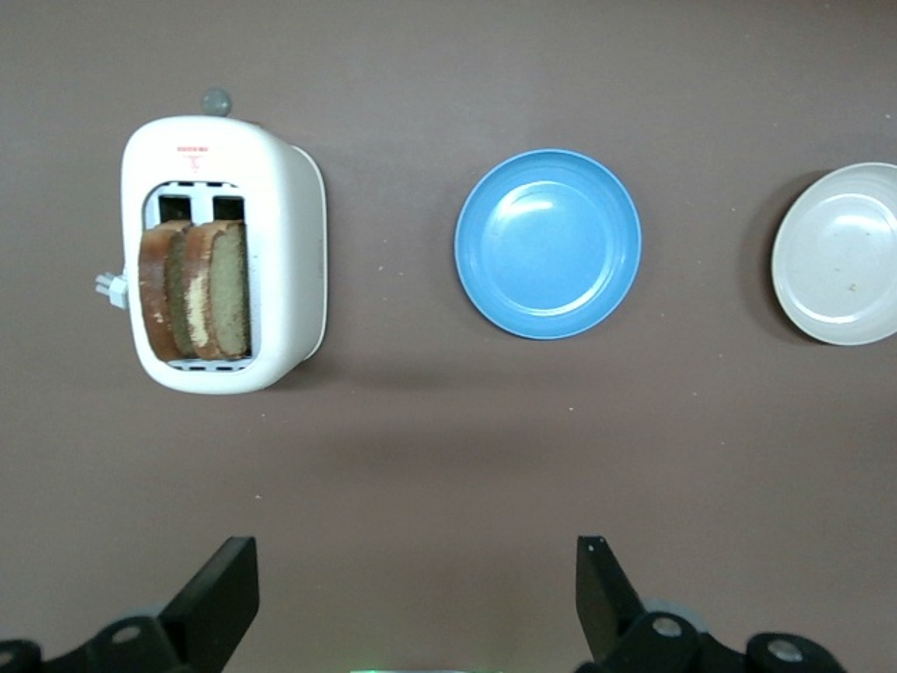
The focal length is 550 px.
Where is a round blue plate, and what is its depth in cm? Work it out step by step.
Location: (550, 232)
Endpoints: (548, 150), (548, 338)
Span in pixels = 338 - 150 = 188 px
Real span ~ 19.7 cm
Depth = focal length * real span / span in pixels = 550 * 19.7 / 188 = 57.6 cm
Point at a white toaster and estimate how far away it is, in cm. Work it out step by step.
Location: (201, 168)
Endpoints: (208, 393), (216, 117)
Span in pixels = sqrt((216 - 208)**2 + (393 - 117)**2) = 276 px
Real span ~ 21.8 cm
Depth = focal length * real span / span in pixels = 550 * 21.8 / 276 = 43.4 cm
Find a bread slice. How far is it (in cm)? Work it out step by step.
Location: (216, 293)
Endpoints: (212, 222), (219, 358)
Span in pixels = sqrt((219 - 212)**2 + (358 - 222)**2) = 136 px
Real span ~ 9.9 cm
Depth = focal length * real span / span in pixels = 550 * 9.9 / 136 = 40.0 cm
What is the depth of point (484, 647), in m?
0.69
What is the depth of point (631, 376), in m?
0.63
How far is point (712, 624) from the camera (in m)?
0.70
